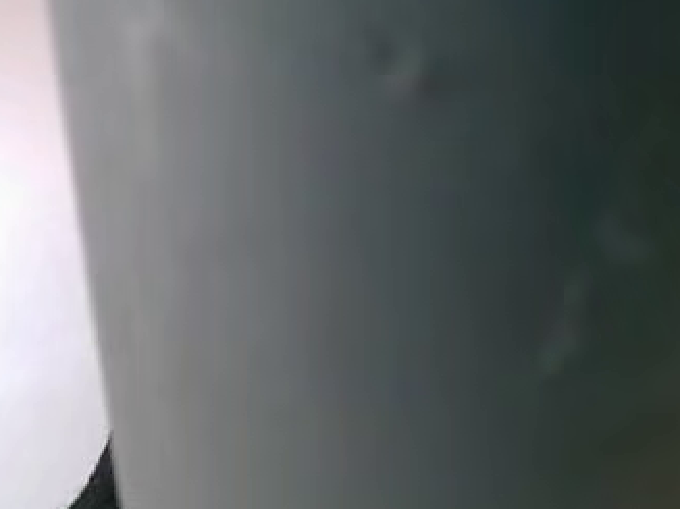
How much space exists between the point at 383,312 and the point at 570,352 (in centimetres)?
1.1

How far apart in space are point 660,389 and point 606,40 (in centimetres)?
2.1

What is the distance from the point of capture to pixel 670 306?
0.050m

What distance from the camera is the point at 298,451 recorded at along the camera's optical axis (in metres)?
0.055

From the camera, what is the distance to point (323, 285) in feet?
0.166

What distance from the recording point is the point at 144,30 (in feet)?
0.175

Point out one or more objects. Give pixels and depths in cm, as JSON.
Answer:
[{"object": "leg", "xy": [508, 289], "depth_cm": 4.9}]

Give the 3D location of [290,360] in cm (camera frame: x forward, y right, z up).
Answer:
(5.3, -0.3, -0.7)

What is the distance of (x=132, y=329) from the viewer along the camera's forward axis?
62 mm

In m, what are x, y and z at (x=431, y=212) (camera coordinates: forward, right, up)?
(0.048, 0.005, 0.002)

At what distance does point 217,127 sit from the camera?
0.169 ft

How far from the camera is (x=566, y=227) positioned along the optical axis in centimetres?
4.8

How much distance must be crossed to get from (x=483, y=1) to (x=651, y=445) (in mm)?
29

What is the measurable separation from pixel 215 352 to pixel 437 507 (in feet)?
0.059

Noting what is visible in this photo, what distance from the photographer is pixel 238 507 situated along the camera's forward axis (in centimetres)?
5.8
